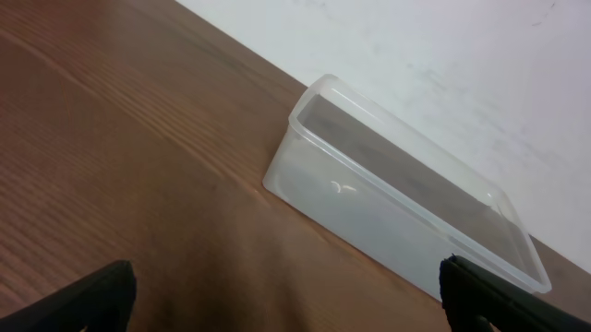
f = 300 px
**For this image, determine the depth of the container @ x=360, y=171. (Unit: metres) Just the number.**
0.278

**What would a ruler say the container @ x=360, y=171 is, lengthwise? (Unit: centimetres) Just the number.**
29.5

